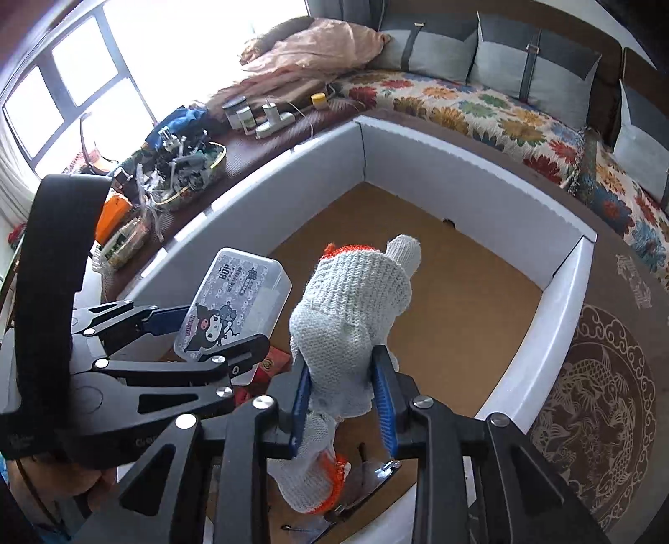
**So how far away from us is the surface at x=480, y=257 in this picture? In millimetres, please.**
Depth: 269 millimetres.

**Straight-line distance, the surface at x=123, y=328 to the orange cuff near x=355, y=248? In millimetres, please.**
About 151 millimetres, straight-line.

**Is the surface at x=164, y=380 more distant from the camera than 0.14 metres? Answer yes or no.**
no

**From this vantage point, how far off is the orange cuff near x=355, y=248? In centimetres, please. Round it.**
Roughly 13 centimetres.

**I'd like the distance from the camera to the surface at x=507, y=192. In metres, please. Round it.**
0.20 metres.

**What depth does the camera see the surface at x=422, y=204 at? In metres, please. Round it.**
It's about 0.31 metres away.

